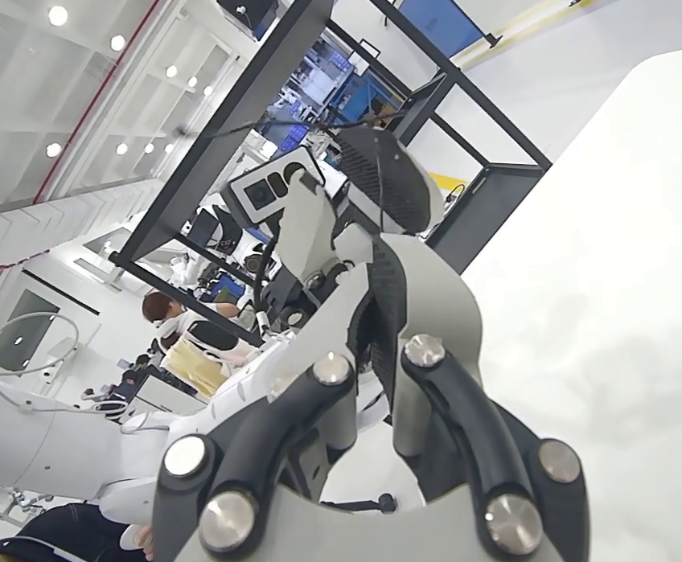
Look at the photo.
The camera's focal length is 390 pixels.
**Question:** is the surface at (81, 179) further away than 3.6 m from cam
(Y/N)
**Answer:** Y

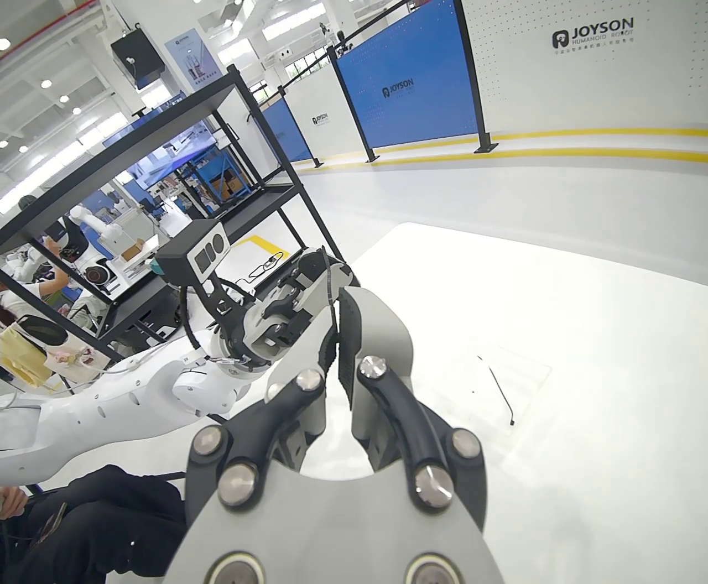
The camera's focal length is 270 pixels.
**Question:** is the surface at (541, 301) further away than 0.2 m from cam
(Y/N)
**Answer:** Y

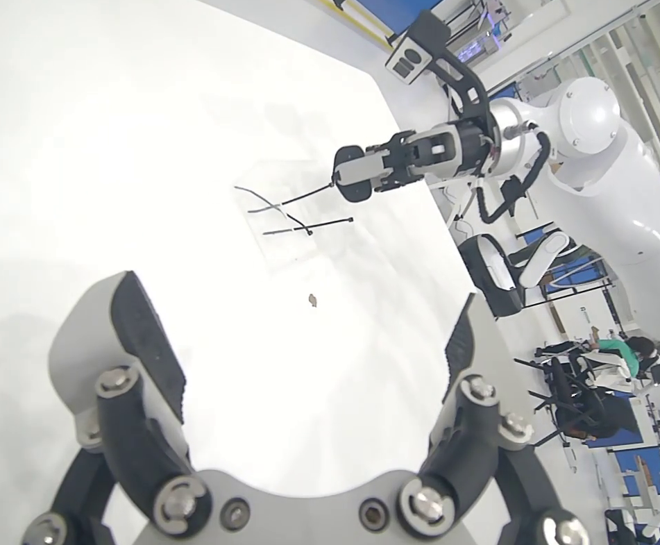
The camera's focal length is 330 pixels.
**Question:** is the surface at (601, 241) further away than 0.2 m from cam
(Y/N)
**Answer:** Y

